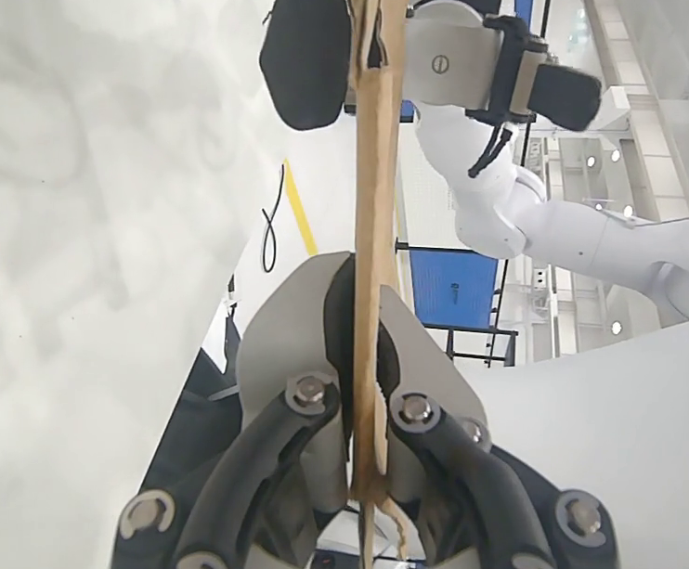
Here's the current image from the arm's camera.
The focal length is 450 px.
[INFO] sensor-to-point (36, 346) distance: 25 cm
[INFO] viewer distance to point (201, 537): 6 cm
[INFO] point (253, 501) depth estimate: 7 cm
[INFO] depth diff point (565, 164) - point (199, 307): 567 cm
